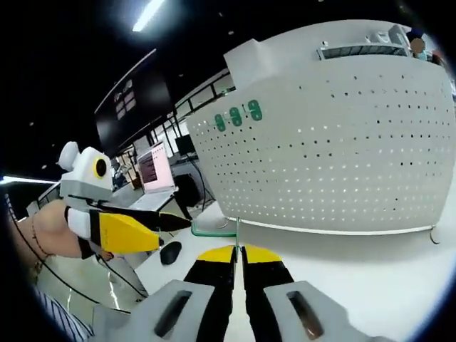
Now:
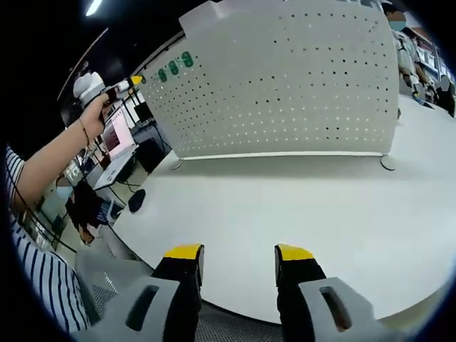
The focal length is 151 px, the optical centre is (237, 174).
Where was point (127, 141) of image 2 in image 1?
[165, 180]
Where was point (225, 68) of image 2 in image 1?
[303, 132]
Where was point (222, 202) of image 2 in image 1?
hidden
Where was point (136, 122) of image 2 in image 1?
[175, 152]
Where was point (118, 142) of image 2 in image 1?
[156, 178]
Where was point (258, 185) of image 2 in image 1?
[318, 270]
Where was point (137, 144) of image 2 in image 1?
[176, 186]
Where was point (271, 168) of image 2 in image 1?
[331, 249]
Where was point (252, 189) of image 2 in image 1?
[312, 273]
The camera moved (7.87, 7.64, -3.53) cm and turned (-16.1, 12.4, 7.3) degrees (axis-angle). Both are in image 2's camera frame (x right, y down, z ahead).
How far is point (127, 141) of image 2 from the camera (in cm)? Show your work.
Same point in image 1: (165, 180)
Lens distortion: too large to triangulate
Depth by eye ≈ 62.4 cm
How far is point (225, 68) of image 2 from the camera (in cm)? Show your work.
Same point in image 1: (303, 132)
Lens distortion: too large to triangulate
Depth by eye ≈ 27.2 cm
